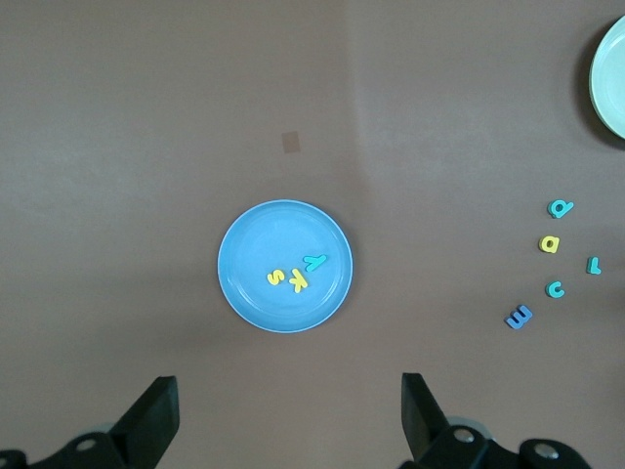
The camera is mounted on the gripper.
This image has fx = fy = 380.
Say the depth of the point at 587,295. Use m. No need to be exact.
0.58 metres
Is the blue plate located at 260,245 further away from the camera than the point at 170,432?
yes
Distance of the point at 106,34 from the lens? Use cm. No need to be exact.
54 centimetres
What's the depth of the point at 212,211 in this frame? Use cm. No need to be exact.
57 centimetres
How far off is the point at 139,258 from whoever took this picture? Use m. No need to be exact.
0.58 metres
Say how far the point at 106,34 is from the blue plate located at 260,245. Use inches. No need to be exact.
15 inches
